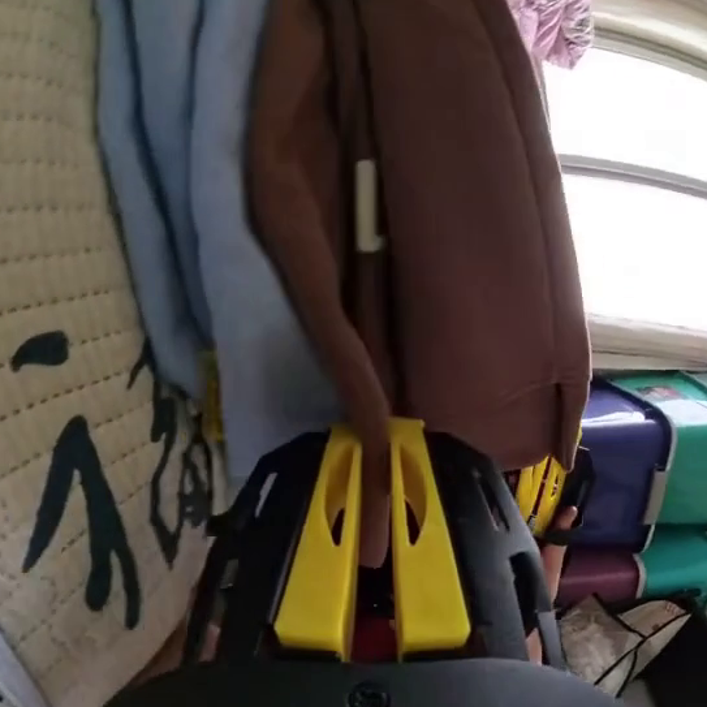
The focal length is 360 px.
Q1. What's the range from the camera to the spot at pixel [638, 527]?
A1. 62.0cm.

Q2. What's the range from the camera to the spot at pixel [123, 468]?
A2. 11.7cm.

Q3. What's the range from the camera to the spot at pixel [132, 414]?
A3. 12.5cm.

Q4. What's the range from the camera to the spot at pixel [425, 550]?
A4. 7.0cm.

